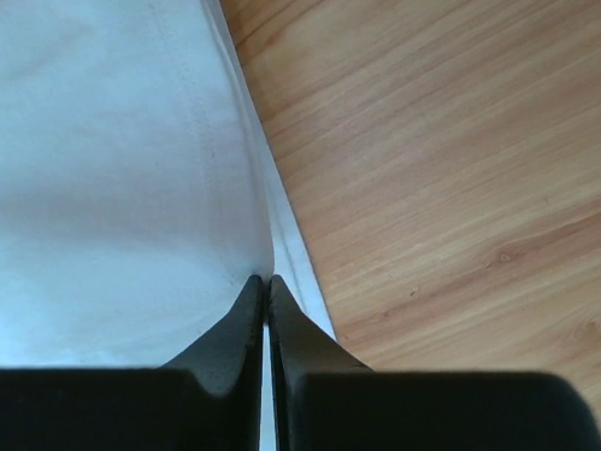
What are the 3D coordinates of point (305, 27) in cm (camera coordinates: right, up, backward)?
(0.2, 6.7, -15.9)

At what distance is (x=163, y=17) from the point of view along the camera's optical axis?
152mm

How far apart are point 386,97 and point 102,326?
5.76 inches

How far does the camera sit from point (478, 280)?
202mm

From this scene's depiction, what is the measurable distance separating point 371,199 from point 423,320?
6.2 centimetres

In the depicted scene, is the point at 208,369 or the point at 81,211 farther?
the point at 81,211

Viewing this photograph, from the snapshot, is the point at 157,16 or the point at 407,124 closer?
the point at 157,16

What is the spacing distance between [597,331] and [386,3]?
0.563 ft

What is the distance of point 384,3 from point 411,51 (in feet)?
0.061

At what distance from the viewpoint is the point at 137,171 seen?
0.555 feet

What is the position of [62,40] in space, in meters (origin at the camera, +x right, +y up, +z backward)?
(-0.080, 0.062, -0.151)

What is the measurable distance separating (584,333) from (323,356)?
182 mm

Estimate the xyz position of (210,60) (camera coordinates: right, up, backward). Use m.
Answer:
(-0.031, 0.056, -0.158)

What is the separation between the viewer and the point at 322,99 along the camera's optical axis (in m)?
0.168

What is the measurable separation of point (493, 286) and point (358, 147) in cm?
8.6

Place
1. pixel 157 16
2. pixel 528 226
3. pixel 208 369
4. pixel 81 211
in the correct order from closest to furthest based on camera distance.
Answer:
pixel 208 369 → pixel 157 16 → pixel 81 211 → pixel 528 226

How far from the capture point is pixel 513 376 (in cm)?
3.6

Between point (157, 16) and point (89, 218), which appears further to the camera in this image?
point (89, 218)

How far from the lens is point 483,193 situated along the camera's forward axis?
18.7 centimetres

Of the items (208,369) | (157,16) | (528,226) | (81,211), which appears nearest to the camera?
(208,369)

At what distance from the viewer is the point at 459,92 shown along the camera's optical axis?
0.171m

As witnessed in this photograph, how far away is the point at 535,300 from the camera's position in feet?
0.682

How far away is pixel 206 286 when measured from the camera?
0.612ft
